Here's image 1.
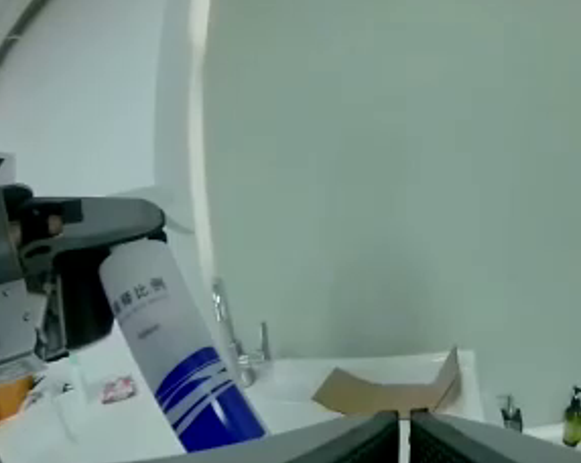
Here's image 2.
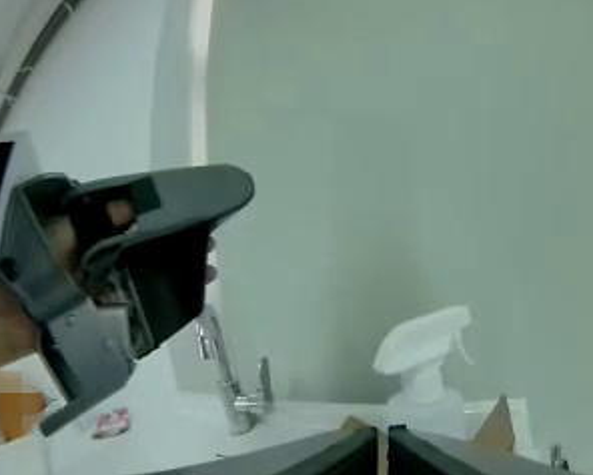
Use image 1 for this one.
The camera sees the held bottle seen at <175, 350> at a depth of 213 millimetres.
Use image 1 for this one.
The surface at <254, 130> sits 961 millimetres from the camera.
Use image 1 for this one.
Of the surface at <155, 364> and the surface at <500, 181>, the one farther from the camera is the surface at <500, 181>.
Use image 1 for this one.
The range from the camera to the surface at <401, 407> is 468 millimetres.
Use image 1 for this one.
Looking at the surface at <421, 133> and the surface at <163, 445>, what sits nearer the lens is the surface at <163, 445>.
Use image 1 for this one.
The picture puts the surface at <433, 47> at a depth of 713 millimetres.
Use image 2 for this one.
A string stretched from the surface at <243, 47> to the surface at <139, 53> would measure 326 millimetres.
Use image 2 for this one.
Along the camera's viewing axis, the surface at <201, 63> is 978 millimetres out.
